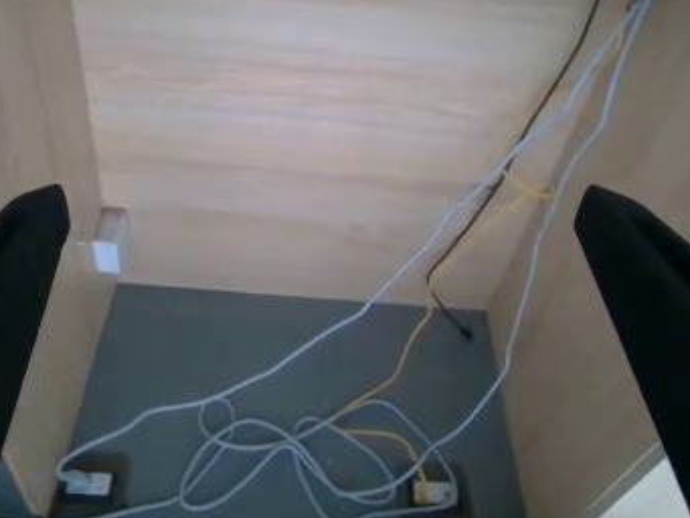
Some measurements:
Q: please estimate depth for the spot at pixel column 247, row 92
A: 96.5 centimeters
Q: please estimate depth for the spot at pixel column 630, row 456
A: 86.4 centimeters
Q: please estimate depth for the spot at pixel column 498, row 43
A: 92.9 centimeters
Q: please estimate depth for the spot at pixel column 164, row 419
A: 110.6 centimeters
